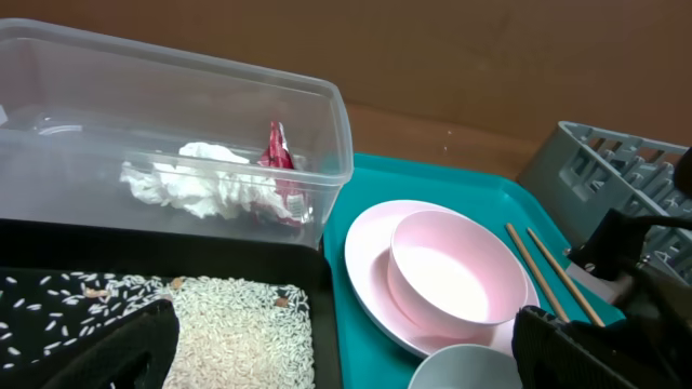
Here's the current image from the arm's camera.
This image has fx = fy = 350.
Question: Along the approach direction, how far must the gripper still advance to reach the black tray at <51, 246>?
Answer: 13.1 cm

Question: is it lined up with the plate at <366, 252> within 5 cm or not
Write 1 for yes and 0 for no.
Answer: 0

Question: how far forward along the gripper's pointing direction is the wooden chopstick at <589, 311> relative to the finger tips
Answer: 19.4 cm

Question: How far does the TCP still need to travel forward to reach the level of the plate?
Answer: 20.5 cm

Question: Is the wooden chopstick at <589, 311> located at the right of the gripper, in this picture? Write 1 for yes and 0 for no.
Answer: 1

Question: To get my fingers lined up with the black tray, which way and how far do I move sideways?
Answer: 20.7 cm left

